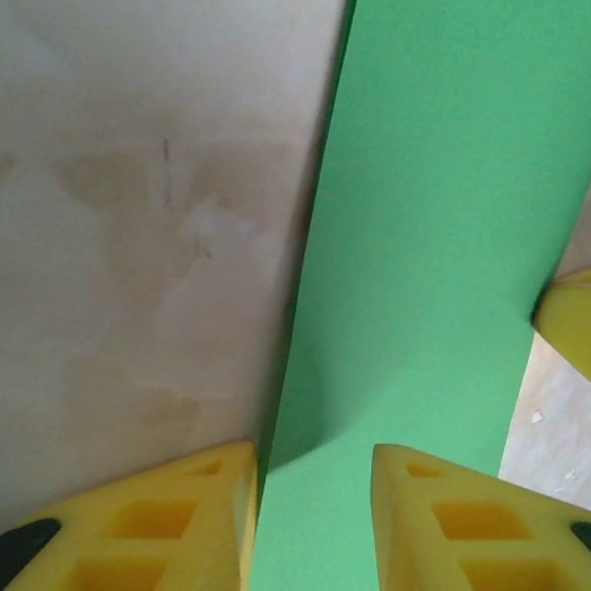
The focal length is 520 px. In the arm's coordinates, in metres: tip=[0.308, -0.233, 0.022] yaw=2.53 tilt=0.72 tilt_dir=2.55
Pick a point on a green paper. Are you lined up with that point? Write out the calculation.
Green paper: at (465, 198)
Spot straight below the gripper: (289, 446)
Error right in the picture ≈ 0.045 m
Error up in the picture ≈ 0.040 m
Picture right, in the arm's axes = (cos(yaw), sin(yaw)) = (cos(2.53), sin(2.53)) = (-0.819, 0.574)
Picture up, in the arm's axes = (-sin(yaw), cos(yaw)) = (-0.574, -0.819)
Move = error right × picture right + error up × picture up = 0.045 × (-0.819, 0.574) + 0.040 × (-0.574, -0.819) = (-0.060, -0.007) m
New position = tip + move = (0.308, -0.233) + (-0.060, -0.007) = (0.248, -0.240) m
Length of the move = √((-0.060)² + (-0.007)²) = 0.060 m
Lined up (within 0.02 m)? 0.060 ≥ 0.02, so no
